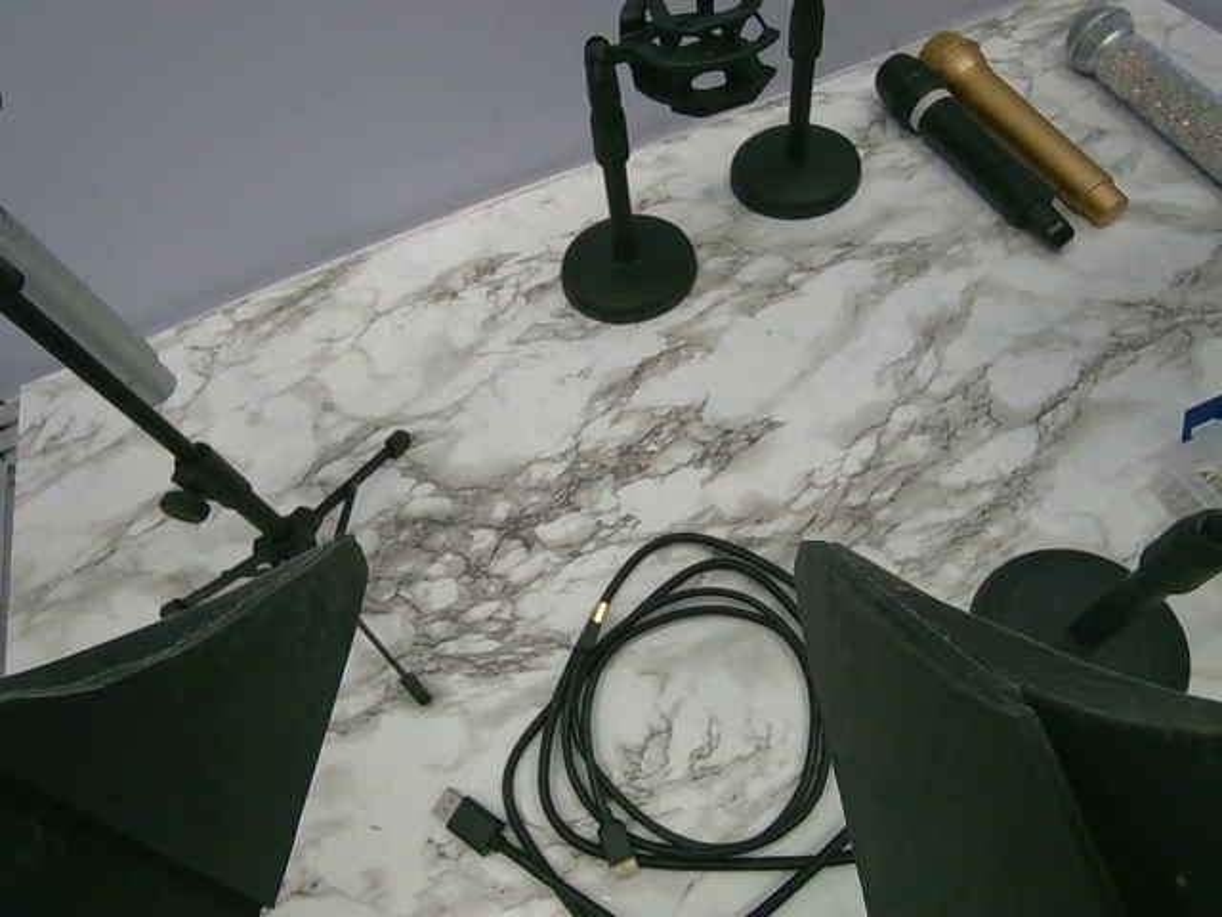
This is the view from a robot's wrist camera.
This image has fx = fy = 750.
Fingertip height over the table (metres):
0.303
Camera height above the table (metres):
0.439
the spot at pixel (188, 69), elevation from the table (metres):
0.180
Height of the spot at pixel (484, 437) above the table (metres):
0.000
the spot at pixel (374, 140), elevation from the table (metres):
0.085
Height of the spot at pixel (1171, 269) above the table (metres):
0.000
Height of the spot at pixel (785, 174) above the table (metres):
0.016
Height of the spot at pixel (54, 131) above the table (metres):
0.171
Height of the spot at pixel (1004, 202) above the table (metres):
0.015
